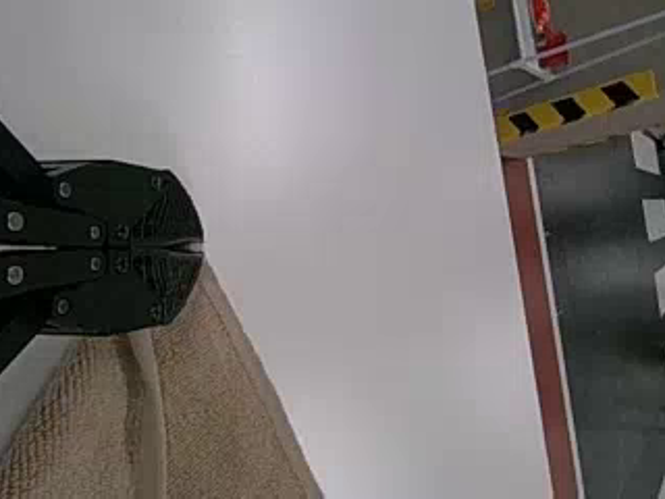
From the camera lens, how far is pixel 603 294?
3.653 meters

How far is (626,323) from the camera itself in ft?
13.285

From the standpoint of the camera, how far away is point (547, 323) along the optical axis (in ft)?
8.876

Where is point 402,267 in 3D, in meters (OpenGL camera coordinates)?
(0.056, -0.014, -0.362)

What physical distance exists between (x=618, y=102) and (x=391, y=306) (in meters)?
1.815

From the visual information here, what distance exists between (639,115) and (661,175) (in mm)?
6178

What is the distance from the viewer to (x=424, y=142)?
40.7 cm

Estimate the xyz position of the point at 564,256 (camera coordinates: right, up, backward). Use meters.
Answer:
(1.606, -0.050, -3.042)

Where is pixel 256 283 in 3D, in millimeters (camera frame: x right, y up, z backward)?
(-45, -20, -269)

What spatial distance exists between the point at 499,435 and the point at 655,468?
5.154 metres

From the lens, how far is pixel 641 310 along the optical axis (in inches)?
180.51

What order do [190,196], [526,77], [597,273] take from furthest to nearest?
[597,273], [526,77], [190,196]

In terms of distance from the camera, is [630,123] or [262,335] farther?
[630,123]

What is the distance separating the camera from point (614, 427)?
11.183 ft

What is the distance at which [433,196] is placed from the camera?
1.328 feet

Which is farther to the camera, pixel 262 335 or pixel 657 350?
pixel 657 350

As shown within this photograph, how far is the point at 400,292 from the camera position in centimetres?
35.6

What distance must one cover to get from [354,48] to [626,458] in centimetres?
439.2

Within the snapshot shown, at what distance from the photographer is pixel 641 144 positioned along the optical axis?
5836 millimetres

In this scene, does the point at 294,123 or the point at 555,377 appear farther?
the point at 555,377

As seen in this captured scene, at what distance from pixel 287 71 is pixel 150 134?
113 millimetres

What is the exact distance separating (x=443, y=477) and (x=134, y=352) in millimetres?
269

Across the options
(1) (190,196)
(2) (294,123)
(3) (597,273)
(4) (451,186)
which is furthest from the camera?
(3) (597,273)
